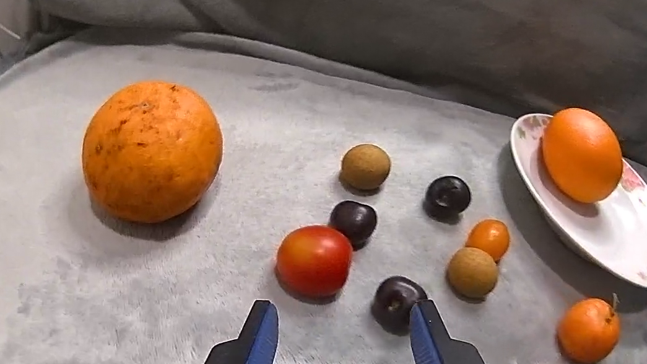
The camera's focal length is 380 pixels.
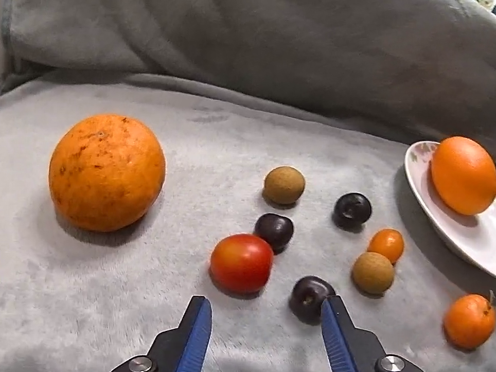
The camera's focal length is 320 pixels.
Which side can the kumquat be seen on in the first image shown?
Right
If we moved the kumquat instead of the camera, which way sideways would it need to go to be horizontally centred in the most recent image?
Left
